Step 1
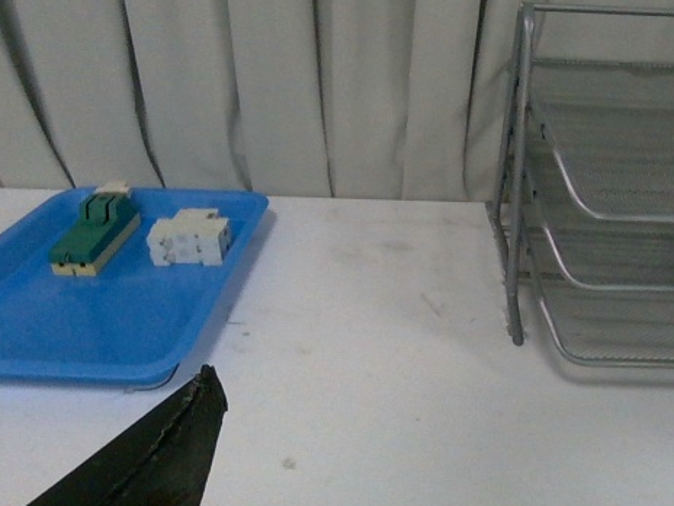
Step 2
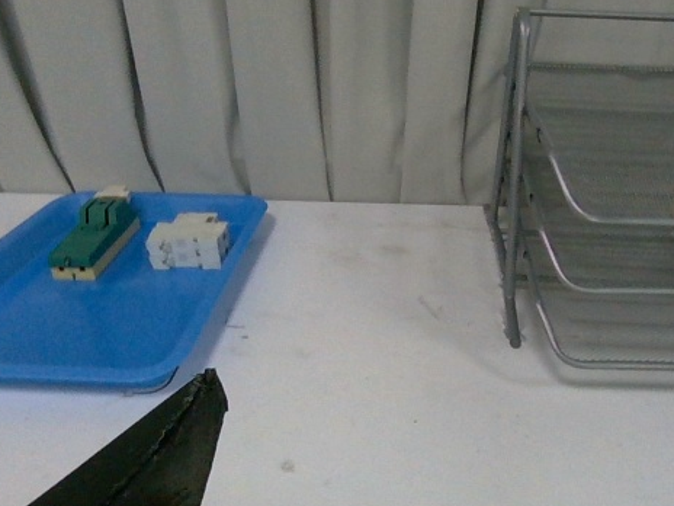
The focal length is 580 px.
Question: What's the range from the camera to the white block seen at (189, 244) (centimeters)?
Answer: Roughly 60.5 centimeters from the viewpoint.

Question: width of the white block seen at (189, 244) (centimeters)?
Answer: Approximately 8.4 centimeters.

